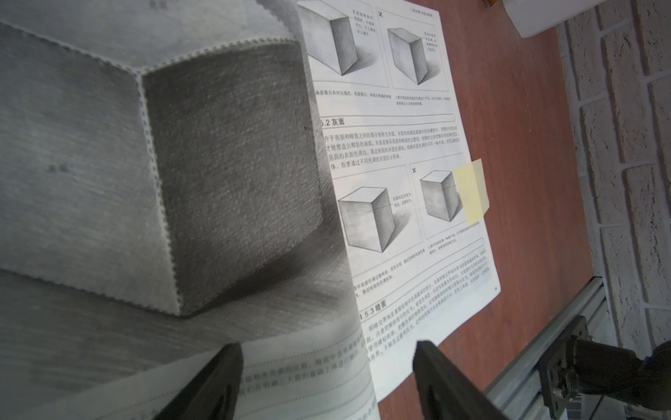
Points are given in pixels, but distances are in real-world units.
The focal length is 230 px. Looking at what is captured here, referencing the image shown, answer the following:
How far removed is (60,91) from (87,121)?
0.010 m

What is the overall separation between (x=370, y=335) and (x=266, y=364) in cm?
6.9

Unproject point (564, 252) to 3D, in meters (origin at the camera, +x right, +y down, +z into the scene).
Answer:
(0.392, 0.069, 0.407)

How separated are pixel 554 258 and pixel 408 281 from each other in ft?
1.171

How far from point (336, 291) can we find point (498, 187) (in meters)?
0.258

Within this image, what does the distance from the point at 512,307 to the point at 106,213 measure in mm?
371

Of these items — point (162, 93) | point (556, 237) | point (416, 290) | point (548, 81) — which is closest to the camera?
point (162, 93)

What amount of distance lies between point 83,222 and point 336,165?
0.116m

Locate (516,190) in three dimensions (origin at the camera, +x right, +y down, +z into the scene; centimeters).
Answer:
(24.3, -2.4, 31.9)

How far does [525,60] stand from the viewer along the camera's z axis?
381 mm

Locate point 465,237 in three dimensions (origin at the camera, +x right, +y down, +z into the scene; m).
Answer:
(0.123, 0.025, 0.224)

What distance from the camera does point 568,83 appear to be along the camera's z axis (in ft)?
1.731

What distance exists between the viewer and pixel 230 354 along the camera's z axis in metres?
0.083

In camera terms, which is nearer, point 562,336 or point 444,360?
point 444,360

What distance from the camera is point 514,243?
0.981ft

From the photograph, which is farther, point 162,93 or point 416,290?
point 416,290

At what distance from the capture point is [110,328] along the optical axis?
0.087m

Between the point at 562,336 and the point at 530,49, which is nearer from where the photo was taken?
the point at 562,336

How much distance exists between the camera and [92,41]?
0.078 metres

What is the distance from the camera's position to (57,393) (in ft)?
0.258

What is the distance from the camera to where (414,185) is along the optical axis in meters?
0.189

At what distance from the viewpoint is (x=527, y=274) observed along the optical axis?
0.315 meters

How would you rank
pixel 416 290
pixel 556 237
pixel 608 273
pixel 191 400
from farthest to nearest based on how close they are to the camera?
pixel 608 273 → pixel 556 237 → pixel 416 290 → pixel 191 400
